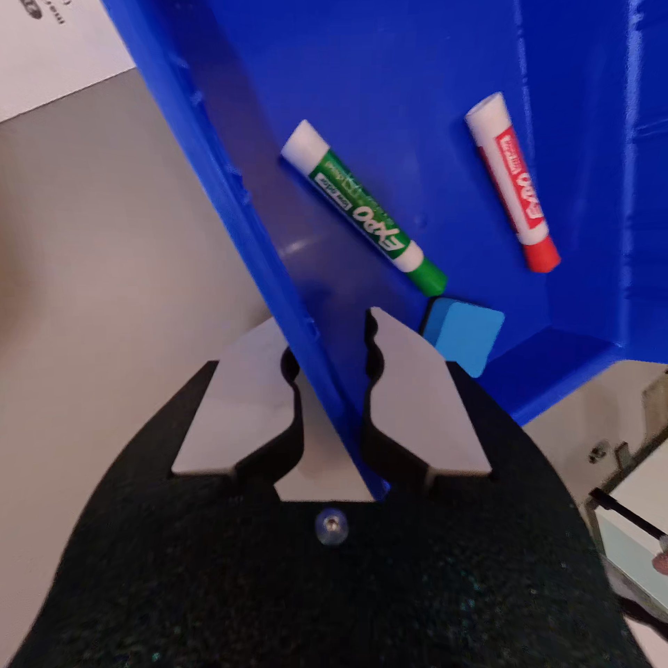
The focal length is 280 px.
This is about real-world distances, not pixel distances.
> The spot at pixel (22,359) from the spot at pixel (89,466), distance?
0.068 m
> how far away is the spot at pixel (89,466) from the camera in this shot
0.158 m
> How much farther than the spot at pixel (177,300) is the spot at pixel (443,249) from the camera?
0.040 m
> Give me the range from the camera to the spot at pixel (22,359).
0.133 m
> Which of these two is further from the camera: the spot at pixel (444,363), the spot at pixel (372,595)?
the spot at pixel (444,363)
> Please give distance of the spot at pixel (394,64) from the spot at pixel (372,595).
0.208 m
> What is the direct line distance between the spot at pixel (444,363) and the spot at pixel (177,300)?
0.134 m
